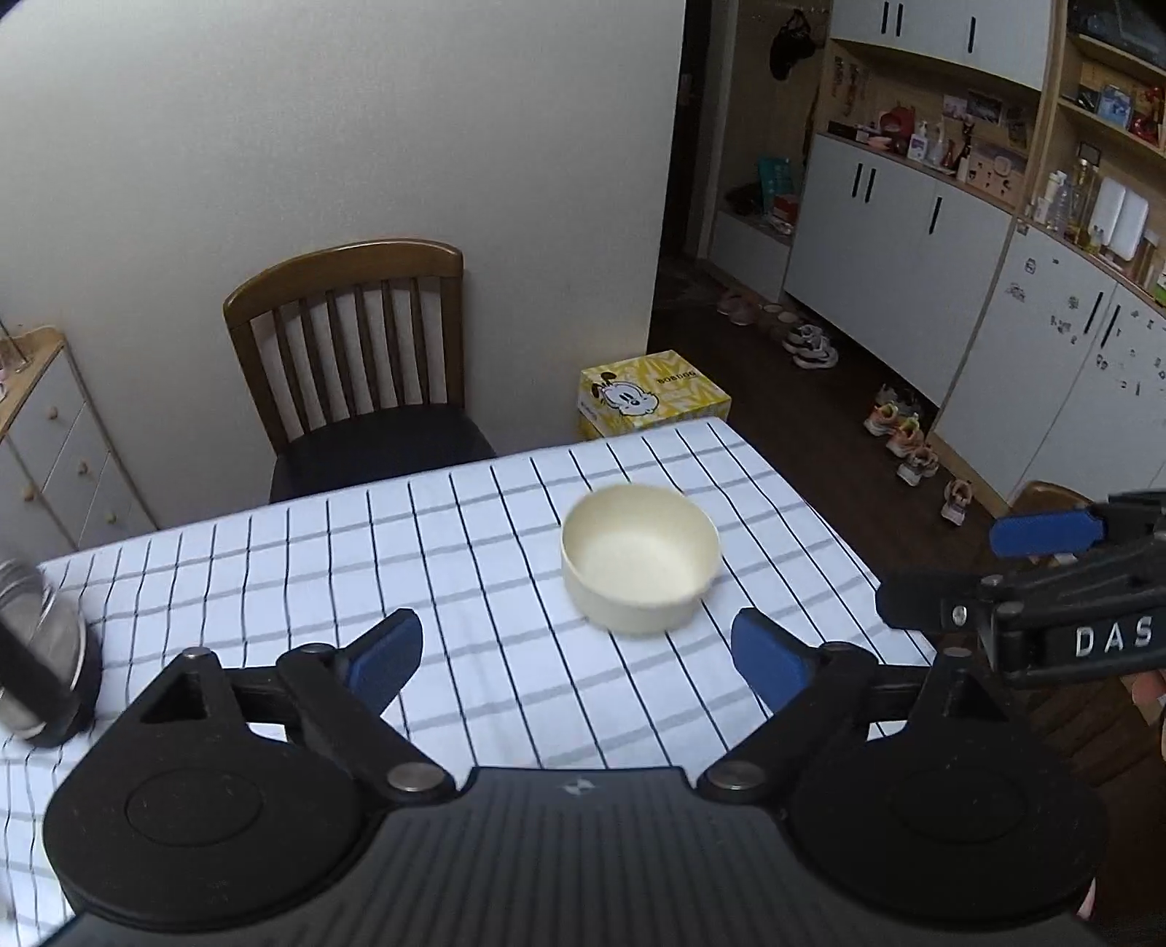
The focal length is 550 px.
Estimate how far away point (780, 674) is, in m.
0.105
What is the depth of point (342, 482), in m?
0.919
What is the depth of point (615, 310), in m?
1.197
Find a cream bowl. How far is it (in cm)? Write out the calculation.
Position in the image: (641, 551)
Opposite edges: (562, 558), (720, 558)
Apparent span = 720 − 562 = 158 px
Actual span ≈ 11.3 cm
Distance = focal length × actual span ÷ apparent span = 550 × 11.3 ÷ 158 = 39.3 cm
